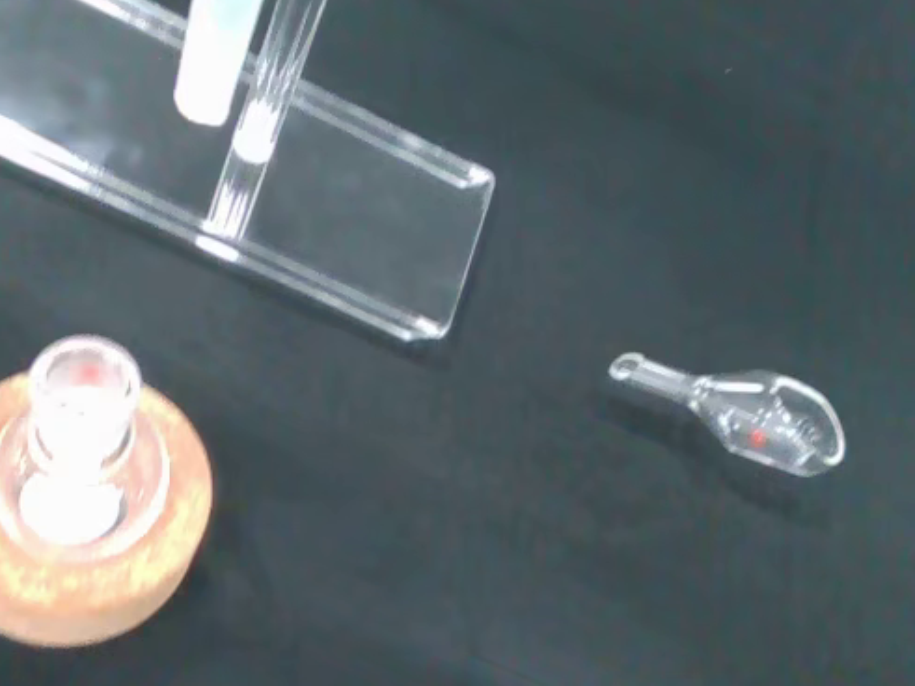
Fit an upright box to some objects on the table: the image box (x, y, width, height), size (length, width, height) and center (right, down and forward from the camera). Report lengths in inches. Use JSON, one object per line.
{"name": "small pear-shaped glass flask", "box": [609, 352, 237, 125], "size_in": [4.1, 1.2, 0.9], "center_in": [4.5, 1.1, 18.9]}

